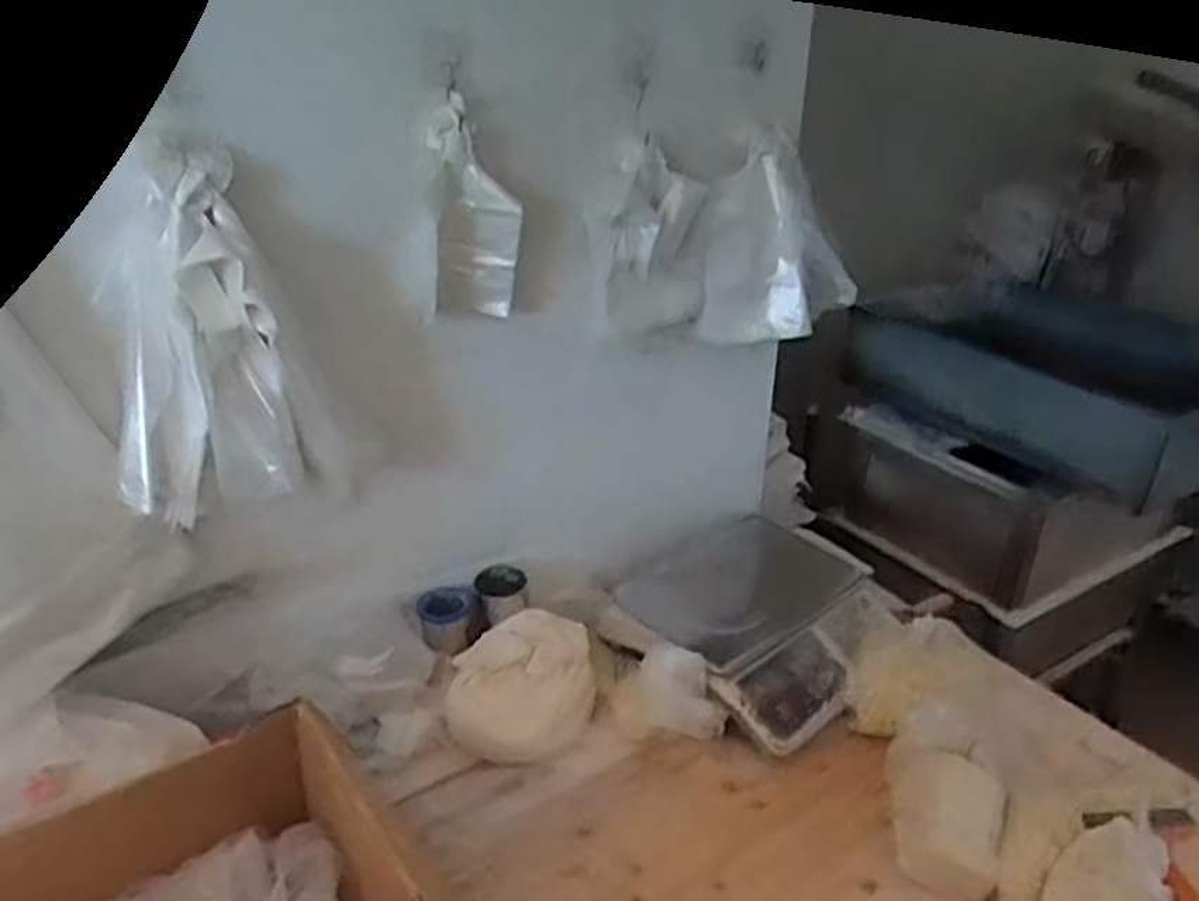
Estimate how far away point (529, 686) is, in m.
1.124
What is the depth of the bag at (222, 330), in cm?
85.3
